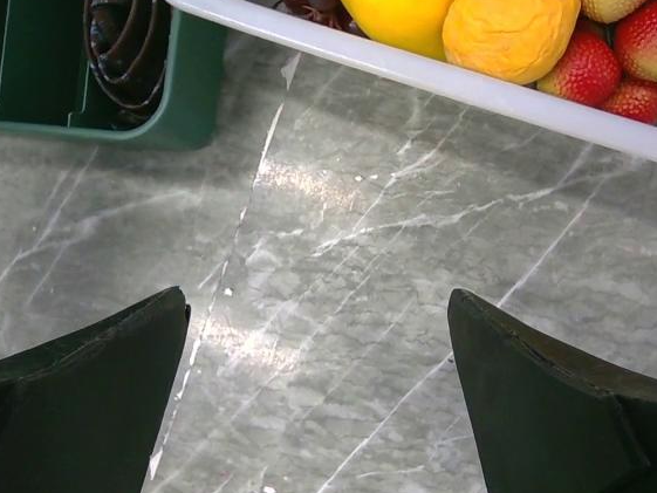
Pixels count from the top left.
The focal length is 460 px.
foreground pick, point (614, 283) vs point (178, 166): Point (614, 283).
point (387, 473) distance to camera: 12.2 inches.
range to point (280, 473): 12.7 inches.
